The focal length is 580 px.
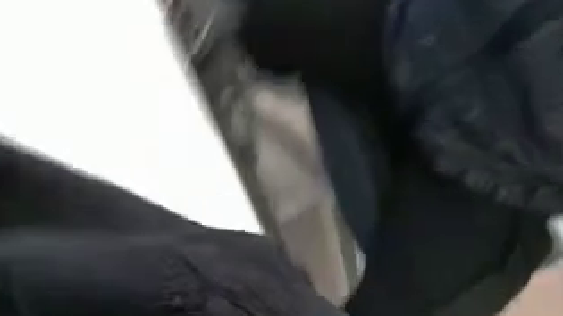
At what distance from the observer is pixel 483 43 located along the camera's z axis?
0.710 metres

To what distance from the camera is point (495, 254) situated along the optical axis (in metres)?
0.782

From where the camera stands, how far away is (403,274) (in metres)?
0.756

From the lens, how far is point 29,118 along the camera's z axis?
0.357 metres

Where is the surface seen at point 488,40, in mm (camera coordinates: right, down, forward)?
(235, -133, 704)

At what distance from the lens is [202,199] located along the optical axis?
394mm

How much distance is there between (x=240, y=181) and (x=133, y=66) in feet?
0.371

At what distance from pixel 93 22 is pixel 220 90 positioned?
104 millimetres

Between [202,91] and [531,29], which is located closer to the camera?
[202,91]

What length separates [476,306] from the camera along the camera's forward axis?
2.559 ft

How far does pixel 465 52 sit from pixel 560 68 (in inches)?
4.19

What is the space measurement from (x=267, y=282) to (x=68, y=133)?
30.4 cm

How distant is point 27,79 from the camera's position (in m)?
0.369

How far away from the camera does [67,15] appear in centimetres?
40.8

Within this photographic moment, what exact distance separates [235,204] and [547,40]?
43.8cm

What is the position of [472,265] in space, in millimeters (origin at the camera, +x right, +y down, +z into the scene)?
(246, 141, 771)

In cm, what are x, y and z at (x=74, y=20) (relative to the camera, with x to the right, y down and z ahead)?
(-14.9, -9.8, 40.9)

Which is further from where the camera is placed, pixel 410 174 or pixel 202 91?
pixel 410 174

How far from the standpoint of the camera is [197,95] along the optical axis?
0.430 m

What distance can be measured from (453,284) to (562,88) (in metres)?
0.267
